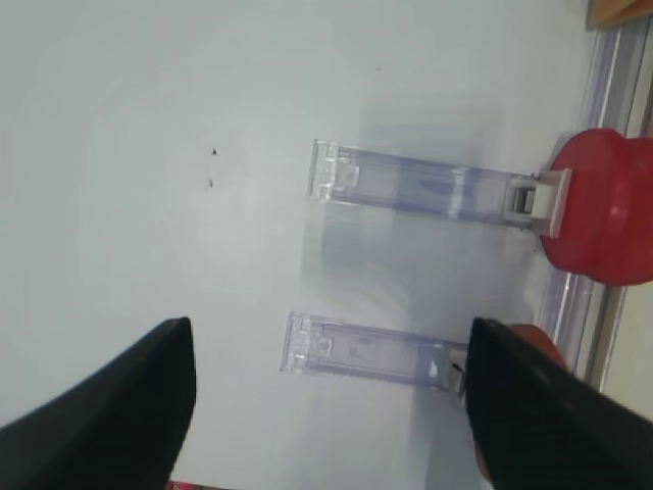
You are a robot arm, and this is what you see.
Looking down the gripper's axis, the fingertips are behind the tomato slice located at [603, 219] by 12.6 centimetres.
